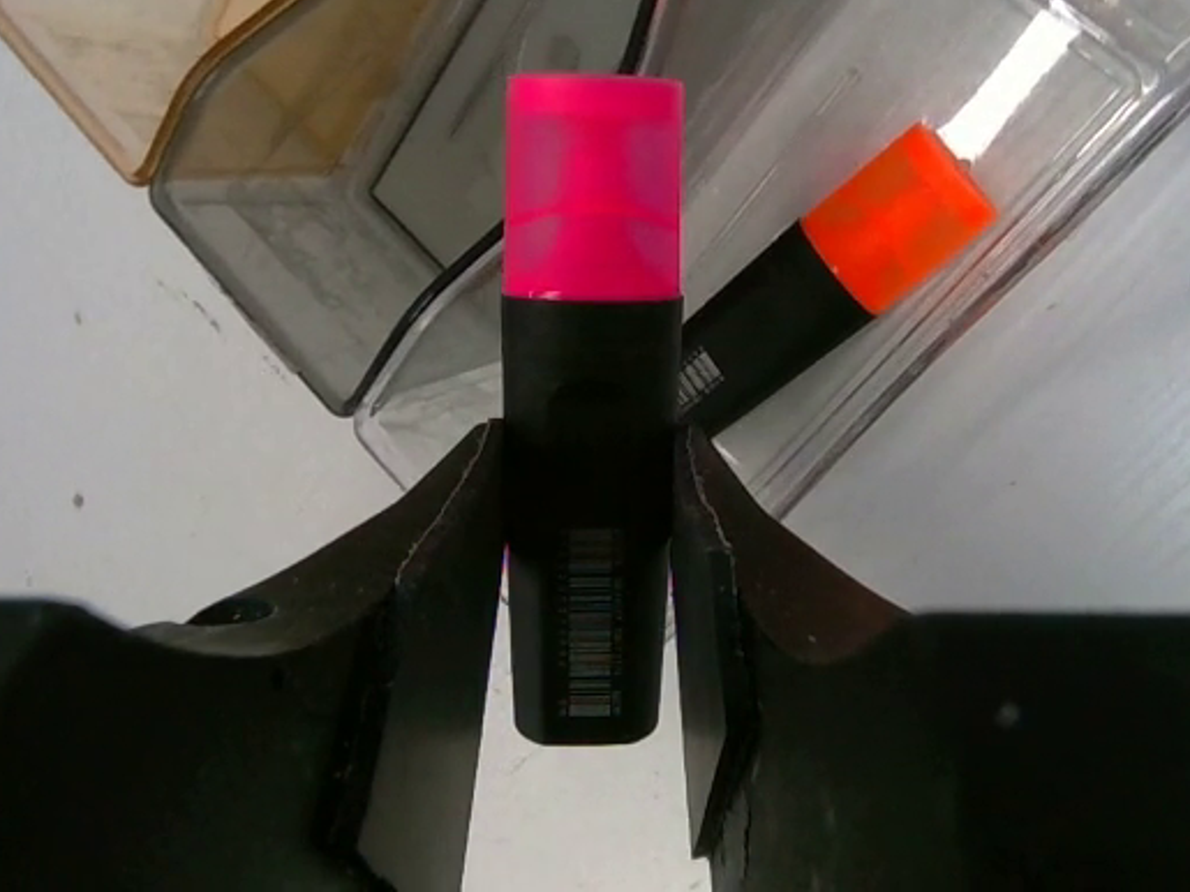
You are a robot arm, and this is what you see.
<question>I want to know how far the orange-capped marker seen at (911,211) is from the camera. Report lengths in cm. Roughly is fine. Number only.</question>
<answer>18</answer>
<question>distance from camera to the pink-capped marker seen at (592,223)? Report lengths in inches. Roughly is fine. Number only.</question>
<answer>5</answer>
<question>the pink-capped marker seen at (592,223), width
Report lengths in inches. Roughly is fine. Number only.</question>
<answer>1</answer>
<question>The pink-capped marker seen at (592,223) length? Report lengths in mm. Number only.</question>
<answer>101</answer>
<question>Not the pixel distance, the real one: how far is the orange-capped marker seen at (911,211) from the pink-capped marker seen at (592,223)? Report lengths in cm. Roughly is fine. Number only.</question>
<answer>8</answer>
